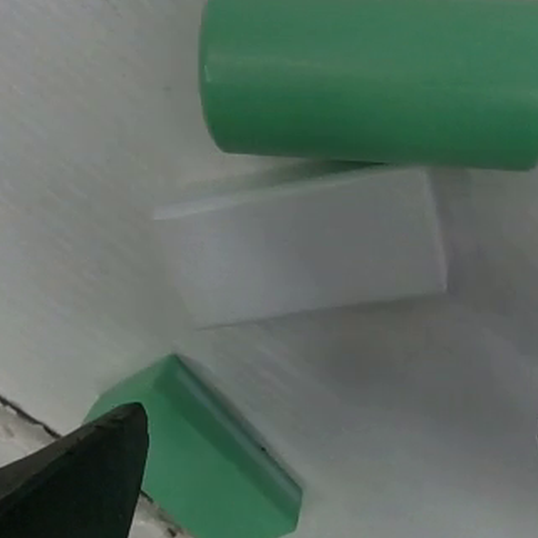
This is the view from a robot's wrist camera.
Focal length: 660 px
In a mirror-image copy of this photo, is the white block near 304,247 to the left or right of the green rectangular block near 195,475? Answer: Left.
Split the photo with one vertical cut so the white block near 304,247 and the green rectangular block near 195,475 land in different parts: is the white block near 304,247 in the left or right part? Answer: Right.
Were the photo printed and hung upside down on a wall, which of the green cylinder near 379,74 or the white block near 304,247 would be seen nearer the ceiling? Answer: The white block.
